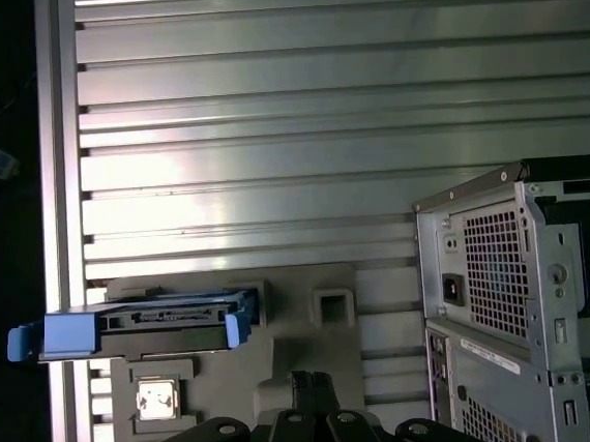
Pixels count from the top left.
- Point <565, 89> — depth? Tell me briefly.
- The camera is 38.6 centimeters from point <565, 89>.
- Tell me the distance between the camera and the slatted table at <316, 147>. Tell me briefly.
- Close to 37.4 centimeters.
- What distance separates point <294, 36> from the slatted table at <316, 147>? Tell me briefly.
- approx 10.6 centimeters
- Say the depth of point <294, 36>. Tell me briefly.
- Its depth is about 38.2 centimeters.
